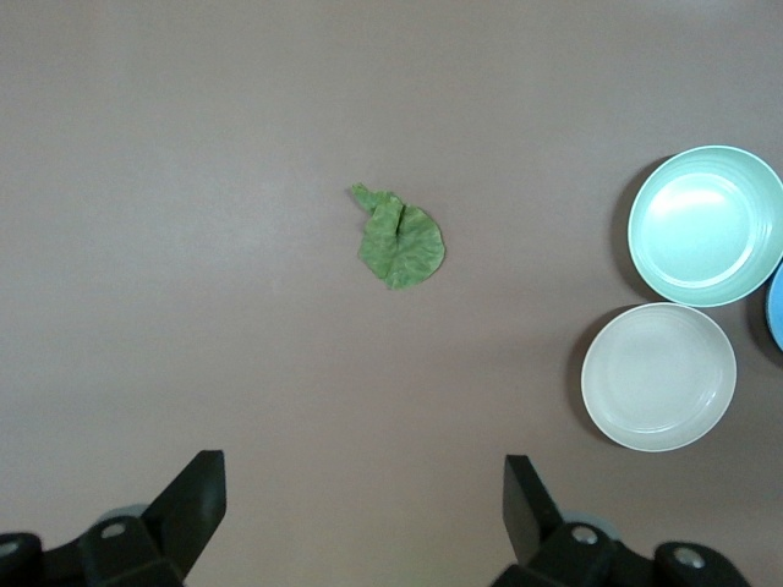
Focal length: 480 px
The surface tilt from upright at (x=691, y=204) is 90°.
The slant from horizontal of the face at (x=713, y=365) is 19°.
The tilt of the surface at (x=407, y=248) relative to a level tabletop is 7°.
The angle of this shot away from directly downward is 6°.
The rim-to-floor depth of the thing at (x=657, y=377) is 14 mm.
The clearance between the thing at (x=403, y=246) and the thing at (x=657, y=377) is 222 mm.
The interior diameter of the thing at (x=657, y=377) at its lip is 185 mm.
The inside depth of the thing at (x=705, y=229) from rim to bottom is 16 mm.
